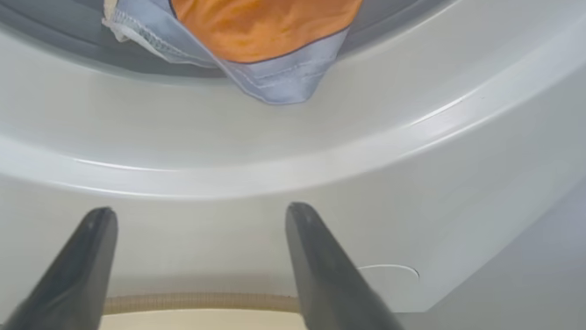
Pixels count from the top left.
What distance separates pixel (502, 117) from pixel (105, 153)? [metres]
Around 0.221 metres.

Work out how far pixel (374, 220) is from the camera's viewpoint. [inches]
Around 12.6 inches.

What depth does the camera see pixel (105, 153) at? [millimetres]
Around 230 millimetres.

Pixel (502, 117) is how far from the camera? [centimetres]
Around 25.7 centimetres.

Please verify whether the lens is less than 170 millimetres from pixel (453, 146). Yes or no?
No.

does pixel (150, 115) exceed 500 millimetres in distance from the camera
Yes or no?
No.

